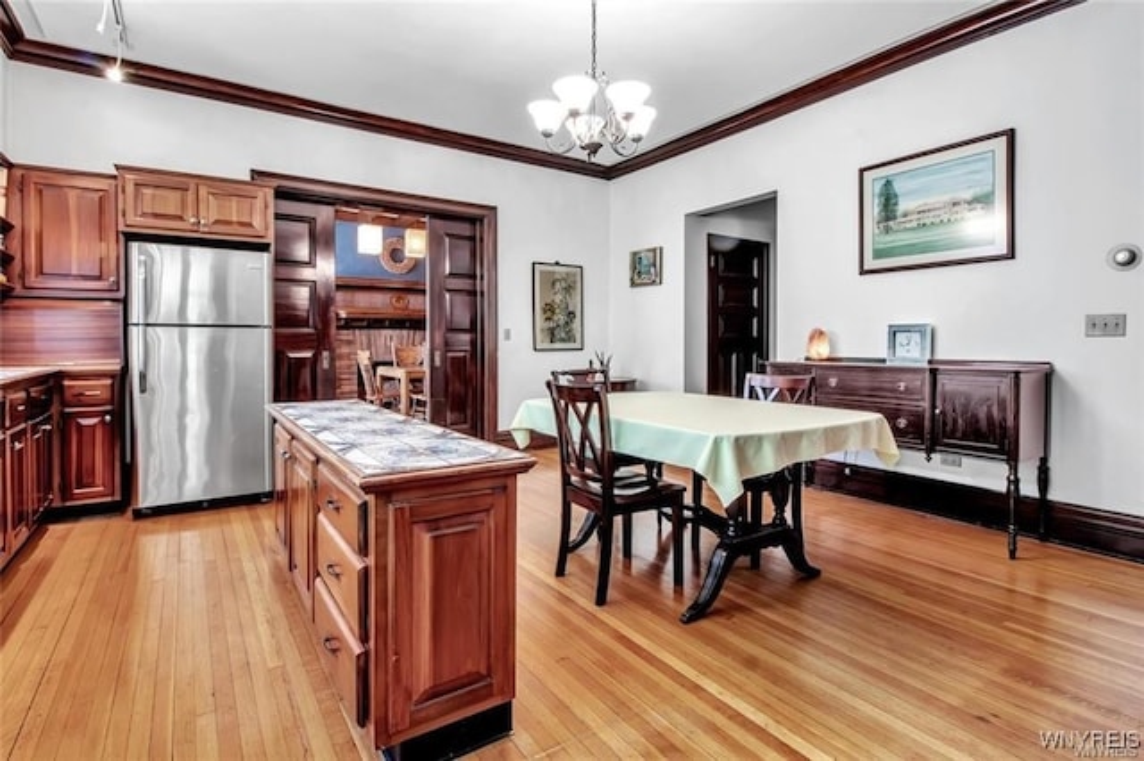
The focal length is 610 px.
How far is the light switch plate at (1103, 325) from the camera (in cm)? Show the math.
Edges: (1084, 325), (1126, 325)
Physical span ≈ 21.7 cm
Span in pixels = 1126 − 1084 = 42 px
Distance = focal length × physical span ÷ span in pixels = 610 × 21.7 ÷ 42 = 315.2 cm
